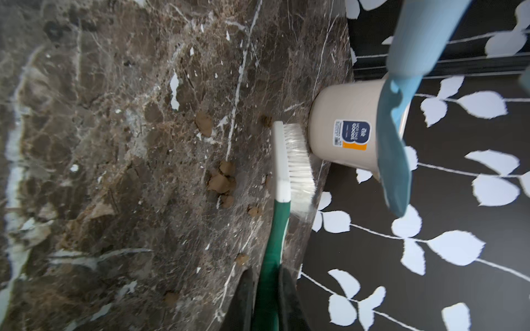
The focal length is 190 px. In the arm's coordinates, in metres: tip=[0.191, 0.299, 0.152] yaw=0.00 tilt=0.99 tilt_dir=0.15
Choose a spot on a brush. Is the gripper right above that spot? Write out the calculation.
Brush: pixel (291, 170)
Going straight down, the gripper lands at: (263, 275)
Offset right in the picture ≈ 0.056 m
Offset up in the picture ≈ 0.035 m
Picture right, in the arm's axes = (cos(yaw), sin(yaw)) = (cos(0.00), sin(0.00)) = (1.000, 0.000)
Picture up, in the arm's axes = (-sin(yaw), cos(yaw)) = (0.000, 1.000)
Move = offset right × picture right + offset up × picture up = 0.056 × (1.000, 0.000) + 0.035 × (0.000, 1.000) = (0.056, 0.035) m
Target = tip + move = (0.191, 0.299) + (0.056, 0.035) = (0.247, 0.334) m
Length of the move = √(0.056² + 0.035²) = 0.066 m
Lined up (within 0.02 m)? 0.066 ≥ 0.02, so no
